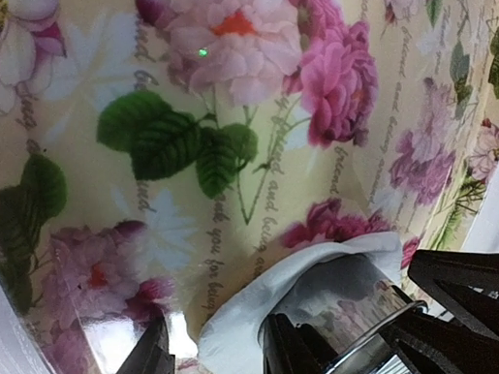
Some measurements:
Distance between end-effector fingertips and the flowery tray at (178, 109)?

68 millimetres

